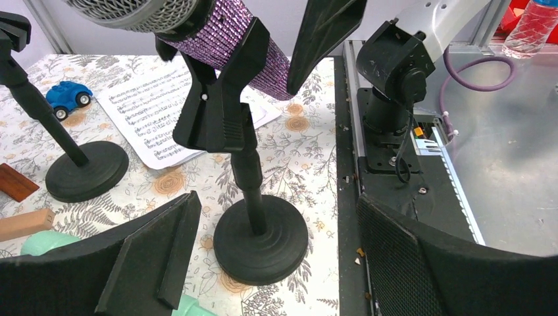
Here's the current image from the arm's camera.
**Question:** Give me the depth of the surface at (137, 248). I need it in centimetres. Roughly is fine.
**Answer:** roughly 9 cm

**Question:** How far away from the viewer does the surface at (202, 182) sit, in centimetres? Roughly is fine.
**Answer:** roughly 40 cm

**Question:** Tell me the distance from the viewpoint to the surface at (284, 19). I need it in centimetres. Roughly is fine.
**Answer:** roughly 65 cm

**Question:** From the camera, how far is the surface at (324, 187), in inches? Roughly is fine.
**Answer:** roughly 15 in

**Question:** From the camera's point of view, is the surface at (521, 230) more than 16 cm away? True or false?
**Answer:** true

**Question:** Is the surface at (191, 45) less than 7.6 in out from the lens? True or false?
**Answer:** true

